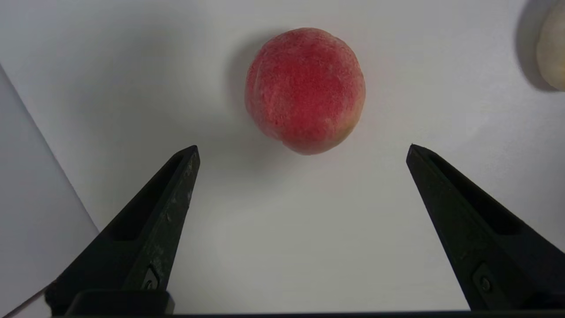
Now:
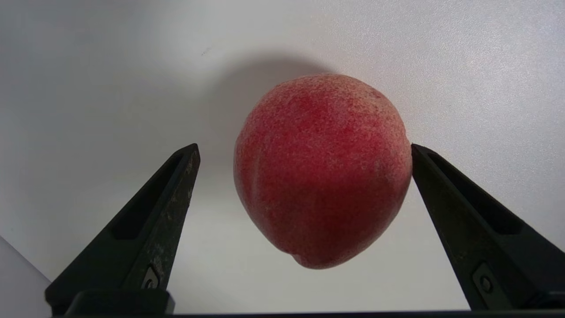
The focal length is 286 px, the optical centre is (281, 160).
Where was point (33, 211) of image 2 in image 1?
[92, 154]
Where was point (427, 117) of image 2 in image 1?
[388, 77]
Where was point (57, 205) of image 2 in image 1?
[110, 149]
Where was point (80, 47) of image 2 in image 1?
[151, 26]
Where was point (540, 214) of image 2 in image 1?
[485, 162]
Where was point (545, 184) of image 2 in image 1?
[485, 134]
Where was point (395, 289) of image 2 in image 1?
[373, 236]
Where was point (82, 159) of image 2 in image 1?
[137, 110]
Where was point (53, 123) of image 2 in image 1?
[122, 81]
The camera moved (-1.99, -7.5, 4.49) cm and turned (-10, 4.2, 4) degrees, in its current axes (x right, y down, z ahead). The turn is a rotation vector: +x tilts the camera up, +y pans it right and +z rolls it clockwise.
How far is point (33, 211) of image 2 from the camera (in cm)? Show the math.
Same point in image 1: (92, 154)
Lens distortion: small
Without the rotation = (92, 154) rotated by (10, -4.2, -4) degrees = (55, 117)
Parallax in y = 117 - 211 = -94 px
Pixels from centre = 117 - 160 = -43 px
Depth = (focal length * move down - pixels from centre * move ahead) / parallax = (286 * (-7.5) - (-43) * 4.49) / (-94) = (-2145 - (-193.07)) / (-94) = -1951.93 / (-94) = 20.8 cm
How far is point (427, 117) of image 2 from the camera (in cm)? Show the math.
Same point in image 1: (388, 77)
Lens distortion: small
Without the rotation = (388, 77) rotated by (10, -4.2, -4) degrees = (363, 15)
Parallax in y = 15 - 117 = -102 px
Pixels from centre = 15 - 160 = -145 px
Depth = (focal length * move down - pixels from centre * move ahead) / parallax = (286 * (-7.5) - (-145) * 4.49) / (-102) = (-2145 - (-651.05)) / (-102) = -1493.95 / (-102) = 14.6 cm
